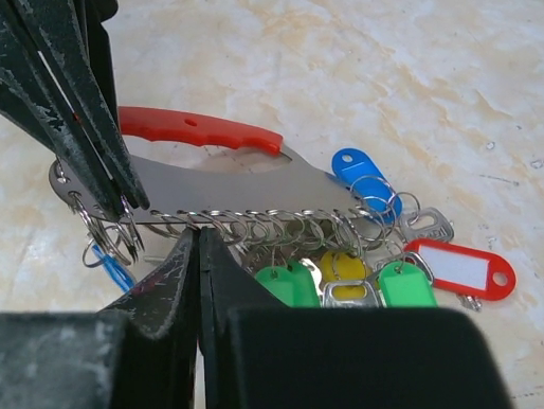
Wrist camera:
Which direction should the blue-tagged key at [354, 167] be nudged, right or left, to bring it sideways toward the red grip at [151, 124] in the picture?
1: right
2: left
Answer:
2
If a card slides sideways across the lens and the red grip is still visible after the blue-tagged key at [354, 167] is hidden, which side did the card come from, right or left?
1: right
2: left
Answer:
1
